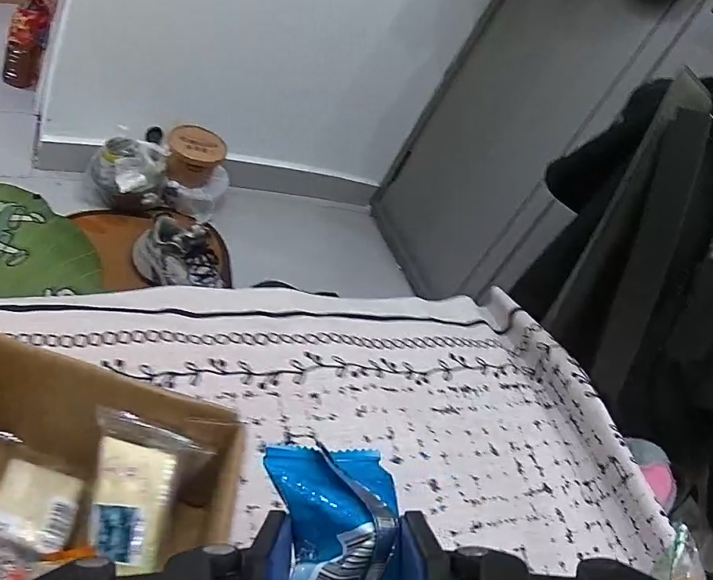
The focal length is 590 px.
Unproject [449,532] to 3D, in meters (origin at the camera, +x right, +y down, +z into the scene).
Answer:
(0.066, 0.168, 0.380)

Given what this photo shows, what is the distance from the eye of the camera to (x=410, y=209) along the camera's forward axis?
4.983 feet

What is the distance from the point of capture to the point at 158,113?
4.107ft

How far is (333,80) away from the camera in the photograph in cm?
135.1

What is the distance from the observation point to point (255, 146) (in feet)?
4.64

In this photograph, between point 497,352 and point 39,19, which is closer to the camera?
point 497,352

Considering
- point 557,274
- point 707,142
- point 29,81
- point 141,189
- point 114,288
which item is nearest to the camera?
point 707,142

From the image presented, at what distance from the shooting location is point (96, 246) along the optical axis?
42.12 inches

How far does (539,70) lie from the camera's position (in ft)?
3.90

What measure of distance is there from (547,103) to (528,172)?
0.16 meters

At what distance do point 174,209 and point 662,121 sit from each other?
100.6cm

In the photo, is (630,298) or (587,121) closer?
(630,298)

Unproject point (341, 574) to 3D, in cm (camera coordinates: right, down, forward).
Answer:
(-0.4, 6.8, 12.9)

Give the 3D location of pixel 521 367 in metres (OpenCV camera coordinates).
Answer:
(0.161, 0.073, 0.549)

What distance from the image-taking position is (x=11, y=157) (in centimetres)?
116.8

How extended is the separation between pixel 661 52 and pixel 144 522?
3.643 ft

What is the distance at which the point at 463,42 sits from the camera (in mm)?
1373

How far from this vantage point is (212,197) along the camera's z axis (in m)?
1.26

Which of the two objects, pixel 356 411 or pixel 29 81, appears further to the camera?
pixel 29 81

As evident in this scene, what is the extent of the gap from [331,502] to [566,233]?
0.66 meters

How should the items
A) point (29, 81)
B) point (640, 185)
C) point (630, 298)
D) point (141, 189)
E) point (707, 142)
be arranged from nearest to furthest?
point (707, 142) → point (630, 298) → point (640, 185) → point (141, 189) → point (29, 81)

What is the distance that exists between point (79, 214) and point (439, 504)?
101.9cm

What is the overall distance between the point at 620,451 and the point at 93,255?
0.97 m
